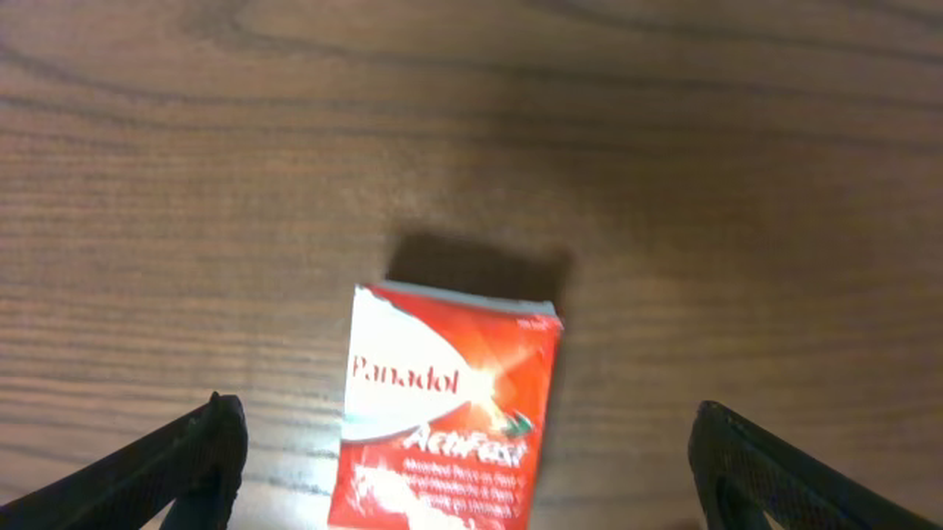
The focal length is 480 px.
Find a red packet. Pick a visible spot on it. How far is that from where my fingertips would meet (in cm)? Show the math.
Where the fingertips would meet: pixel (466, 438), depth ≈ 9.5 cm
Red packet: pixel (453, 352), depth ≈ 16.1 cm
Forward = object depth - fingertip depth = 16.1 - 9.5 = 6.6 cm
Right of the fingertips ≈ -0.5 cm
Down from the fingertips ≈ -0.5 cm
Distance = √(forward² + right² + down²) = √(6.6² + (-0.5)² + (-0.5)²) = 6.6 cm
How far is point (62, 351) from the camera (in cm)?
20.6
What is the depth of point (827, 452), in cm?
18.5
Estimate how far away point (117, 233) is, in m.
0.204
